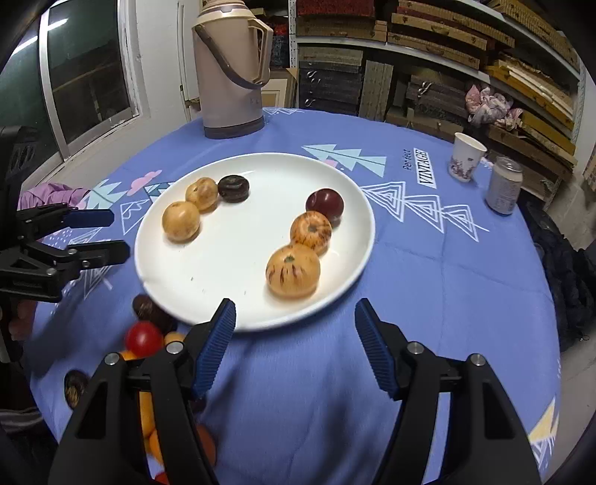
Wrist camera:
**camera-to-pixel <189, 137> minus camera-to-pixel <201, 260>, in cm?**
27

**Which is nearest the camera out of pixel <349, 436> and pixel <223, 293>?**
pixel <349, 436>

**Estimate the distance from the camera to pixel <430, 102>. Measure in cm.**
91

